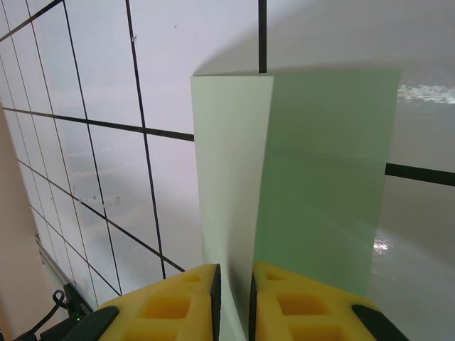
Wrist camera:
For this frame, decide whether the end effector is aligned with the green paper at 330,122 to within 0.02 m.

No.

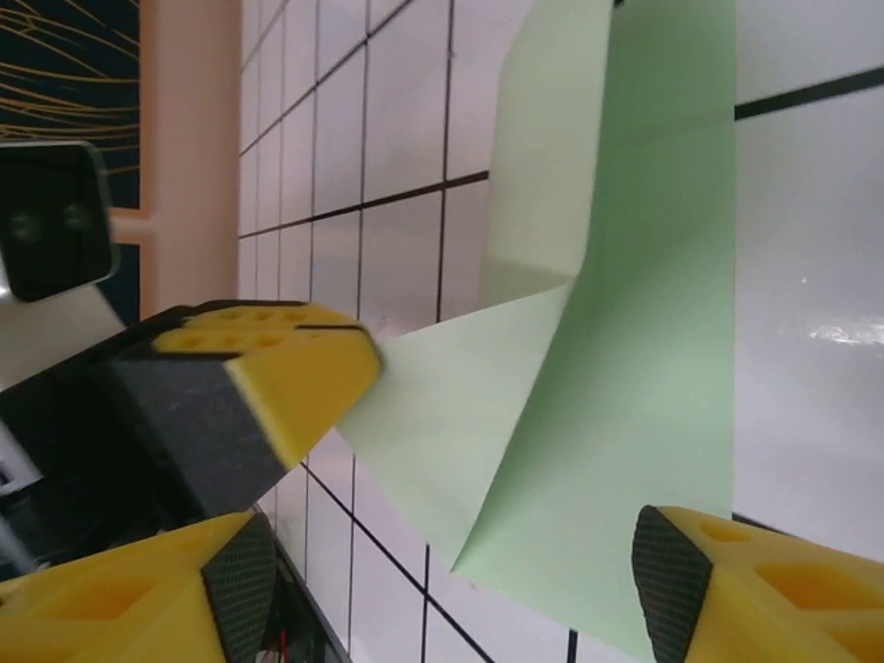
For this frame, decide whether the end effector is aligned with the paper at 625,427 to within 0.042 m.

No.

